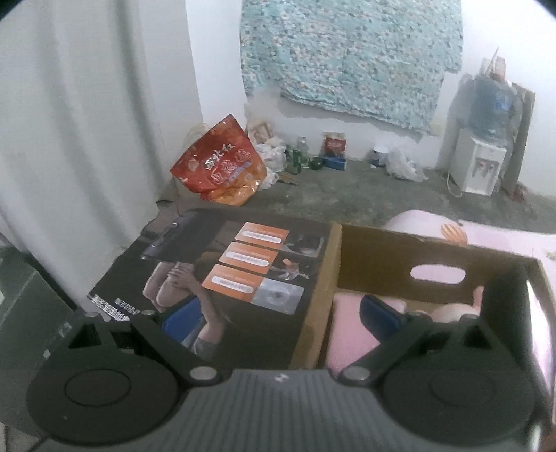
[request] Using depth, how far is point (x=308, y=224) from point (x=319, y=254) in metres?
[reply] 0.09 m
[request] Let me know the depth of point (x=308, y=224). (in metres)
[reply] 0.55 m
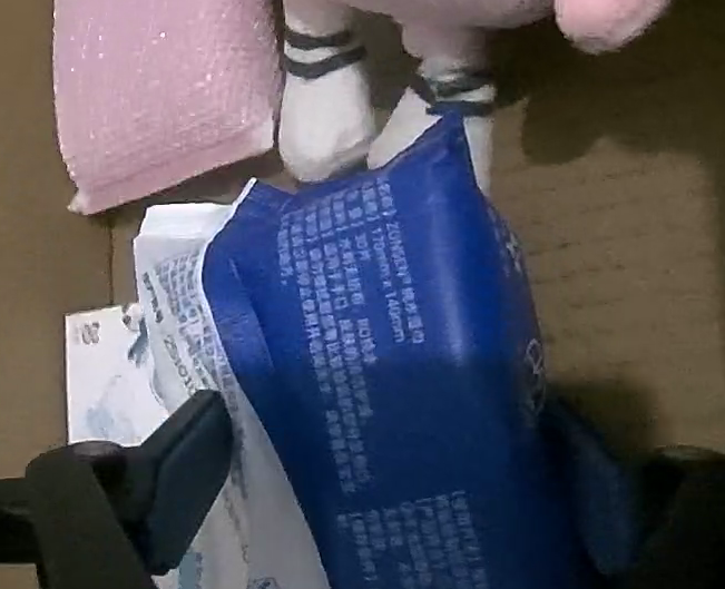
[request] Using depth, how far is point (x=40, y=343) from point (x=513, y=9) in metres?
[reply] 0.16 m
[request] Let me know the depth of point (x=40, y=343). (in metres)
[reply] 0.22 m
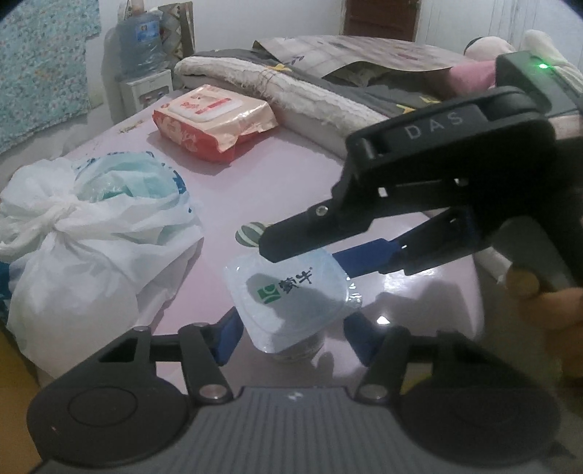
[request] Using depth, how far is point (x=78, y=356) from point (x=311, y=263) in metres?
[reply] 0.16 m
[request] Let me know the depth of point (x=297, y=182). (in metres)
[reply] 0.29 m
